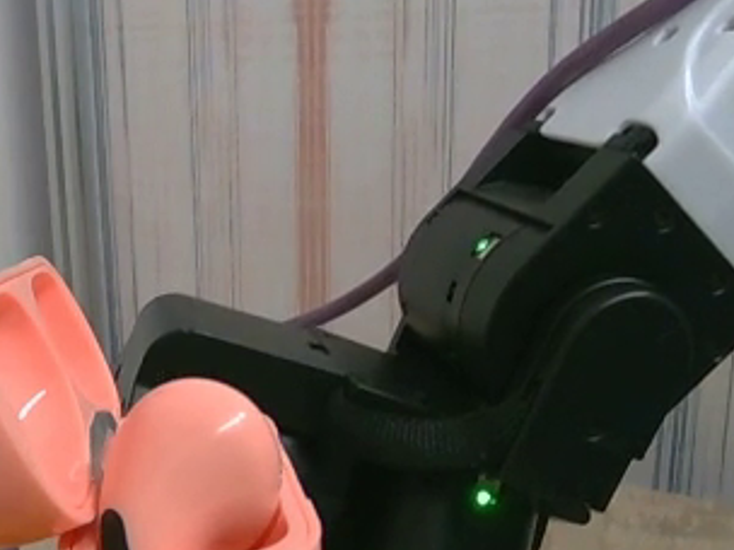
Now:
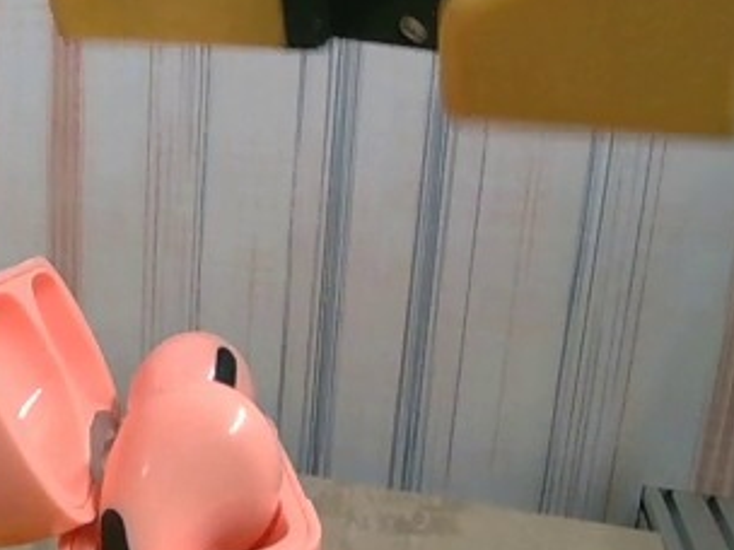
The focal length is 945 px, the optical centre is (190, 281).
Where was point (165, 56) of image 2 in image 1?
[408, 57]
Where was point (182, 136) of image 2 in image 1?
[427, 136]
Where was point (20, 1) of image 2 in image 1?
[267, 17]
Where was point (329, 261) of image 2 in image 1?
hidden
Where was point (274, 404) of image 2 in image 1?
hidden
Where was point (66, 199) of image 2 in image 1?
[314, 202]
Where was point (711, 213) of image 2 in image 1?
out of view
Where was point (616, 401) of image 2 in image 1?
out of view
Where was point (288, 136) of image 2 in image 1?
hidden
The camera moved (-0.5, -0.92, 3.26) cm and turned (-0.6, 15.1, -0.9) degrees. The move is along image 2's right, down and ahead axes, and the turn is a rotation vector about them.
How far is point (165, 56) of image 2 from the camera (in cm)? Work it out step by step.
In image 1: (408, 57)
Lens distortion: small
Without the rotation = (408, 57) rotated by (0.6, -15.1, 0.9) degrees = (159, 54)
Shift in x = 159 - 165 = -6 px, too small to triangulate
Depth ~ 74.0 cm
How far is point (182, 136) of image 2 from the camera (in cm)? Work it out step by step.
In image 1: (427, 136)
Lens distortion: small
Without the rotation = (427, 136) rotated by (0.6, -15.1, 0.9) degrees = (176, 132)
Shift in x = 176 - 182 = -6 px, too small to triangulate
Depth ~ 75.1 cm
